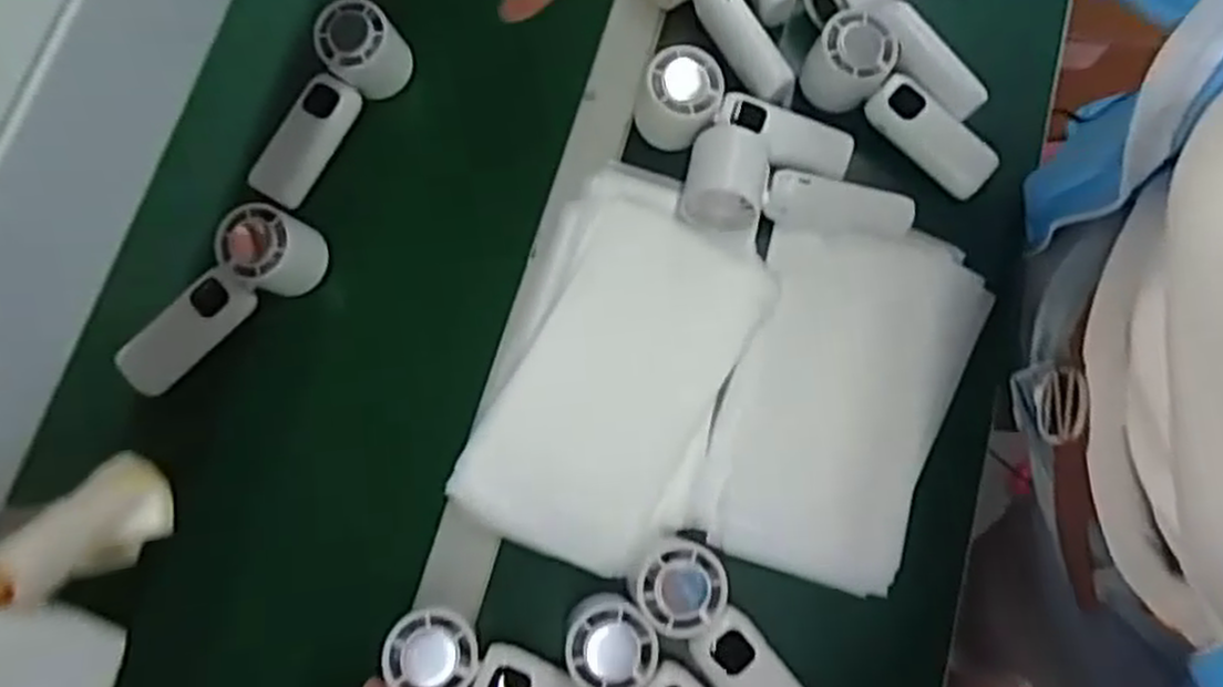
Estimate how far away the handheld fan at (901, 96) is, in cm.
59.6
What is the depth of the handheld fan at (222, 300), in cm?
57.0
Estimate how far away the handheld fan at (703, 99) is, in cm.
60.0
